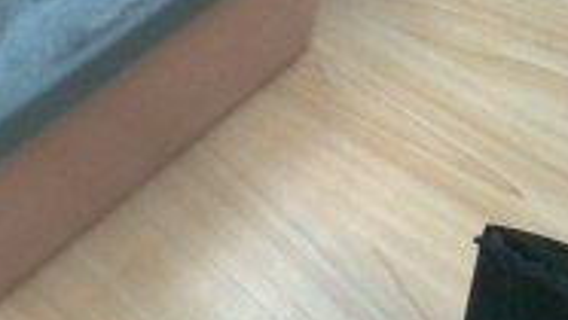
I want to know how far the spot at <114, 284> is from the camera. Tell me briefly.
Roughly 24.2 centimeters from the viewpoint.
Range to the spot at <267, 184>? Tell me briefly.
27.5 centimeters or so.
14 centimeters — is the spot at <416, 205> closer than that to the camera? Return a boolean.
False
Tell me the distance between the spot at <221, 169> and the spot at <346, 288>. Tell me briefly.
Just about 7.2 centimeters.
